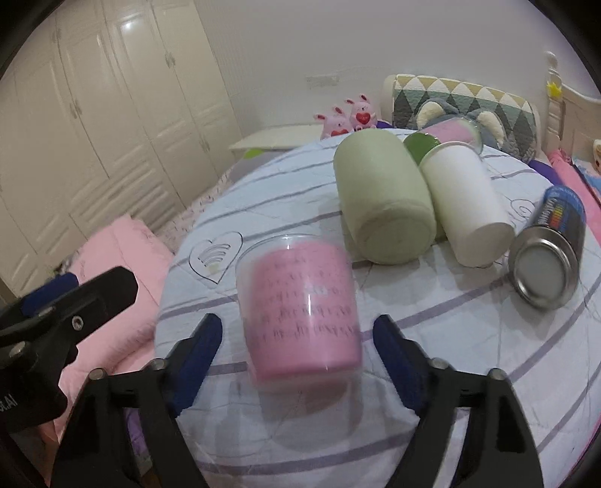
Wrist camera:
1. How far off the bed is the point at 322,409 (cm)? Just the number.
0.0
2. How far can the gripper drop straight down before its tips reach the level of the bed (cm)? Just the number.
2.2
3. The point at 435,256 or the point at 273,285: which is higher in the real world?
point at 273,285
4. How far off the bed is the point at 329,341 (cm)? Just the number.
4.8
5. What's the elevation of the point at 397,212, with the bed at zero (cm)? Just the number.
4.8
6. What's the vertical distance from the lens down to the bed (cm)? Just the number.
13.7
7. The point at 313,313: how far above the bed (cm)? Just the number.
5.2
